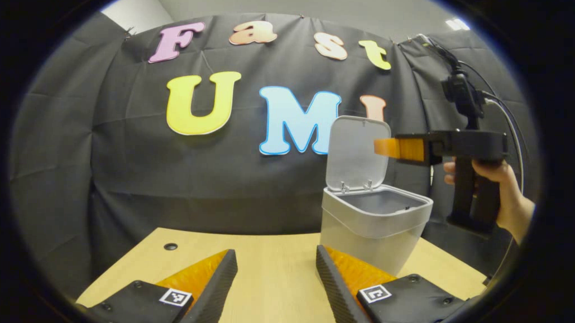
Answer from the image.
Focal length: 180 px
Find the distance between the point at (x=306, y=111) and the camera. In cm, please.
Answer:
69.4
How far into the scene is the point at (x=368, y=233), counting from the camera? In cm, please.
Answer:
25.0
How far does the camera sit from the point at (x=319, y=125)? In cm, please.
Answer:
70.2
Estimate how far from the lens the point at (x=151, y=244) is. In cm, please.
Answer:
45.9
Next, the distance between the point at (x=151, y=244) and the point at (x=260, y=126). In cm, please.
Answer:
69.0
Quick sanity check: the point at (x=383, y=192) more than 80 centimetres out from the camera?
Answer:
no
